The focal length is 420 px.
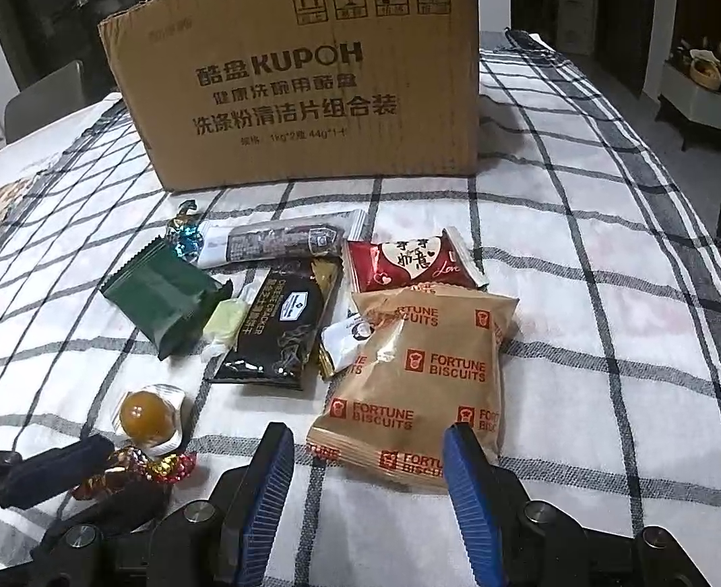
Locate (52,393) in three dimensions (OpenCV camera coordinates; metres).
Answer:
(-0.179, 0.054, 0.188)

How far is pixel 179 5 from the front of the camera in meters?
0.183

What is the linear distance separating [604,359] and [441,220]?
118 mm

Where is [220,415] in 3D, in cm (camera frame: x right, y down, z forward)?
(-6.1, 5.2, 16.7)

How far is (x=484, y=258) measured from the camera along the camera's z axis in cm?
20.9

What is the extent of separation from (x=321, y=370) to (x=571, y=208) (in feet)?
0.580

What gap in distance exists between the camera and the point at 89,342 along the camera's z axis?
210mm

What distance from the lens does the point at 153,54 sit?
0.209m

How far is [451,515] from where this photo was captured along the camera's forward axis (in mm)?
128

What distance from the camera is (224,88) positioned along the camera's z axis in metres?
0.228

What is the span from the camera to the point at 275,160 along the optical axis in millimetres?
268

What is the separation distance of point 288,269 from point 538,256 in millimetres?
130

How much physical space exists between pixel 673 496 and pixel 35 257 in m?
0.473

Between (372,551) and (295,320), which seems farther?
(295,320)

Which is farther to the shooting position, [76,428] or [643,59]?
[643,59]

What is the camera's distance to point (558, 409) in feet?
0.486

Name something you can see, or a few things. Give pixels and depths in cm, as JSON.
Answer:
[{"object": "red packet", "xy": [410, 262], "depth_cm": 18.8}]

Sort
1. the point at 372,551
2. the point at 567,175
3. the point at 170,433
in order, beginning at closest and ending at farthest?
the point at 372,551 → the point at 170,433 → the point at 567,175
